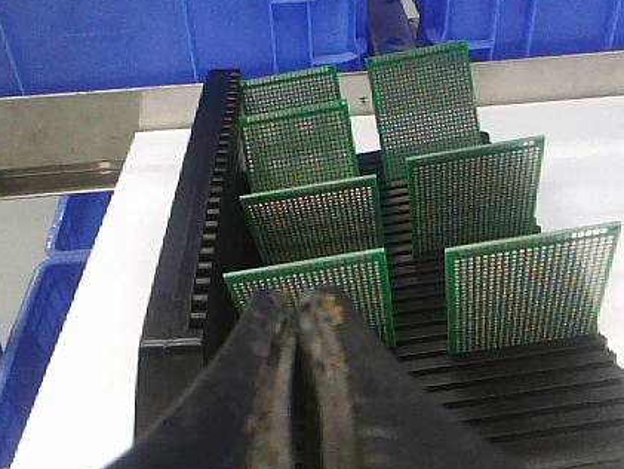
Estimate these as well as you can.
1. Guess how far pixel (x=349, y=417) is from the lens.
8.0 cm
2. Can you tell how far pixel (x=191, y=98) is from the camera?
57.4 cm
3. Is the distance from the camera to pixel (x=306, y=444) greater than the distance to pixel (x=595, y=95)? (yes/no)
no
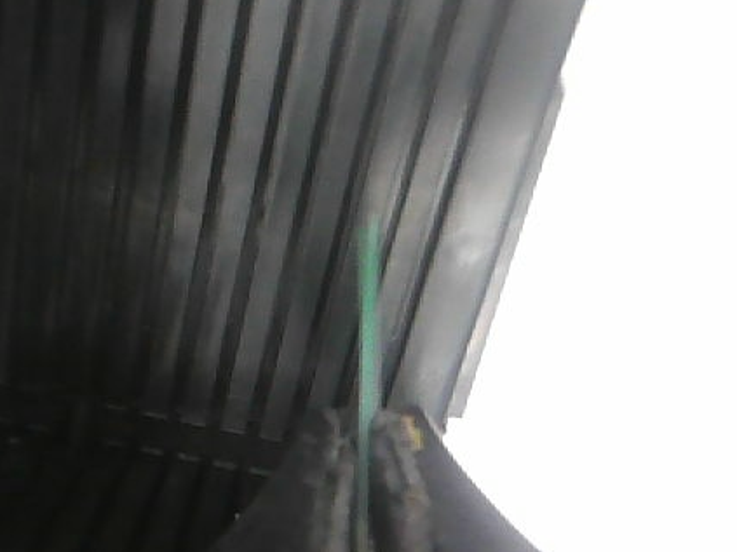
4. Guess how far pixel (x=459, y=161) is from the lens.
17.6 cm
5. Can you tell how far pixel (x=267, y=265) is from the camera?
18.6 cm
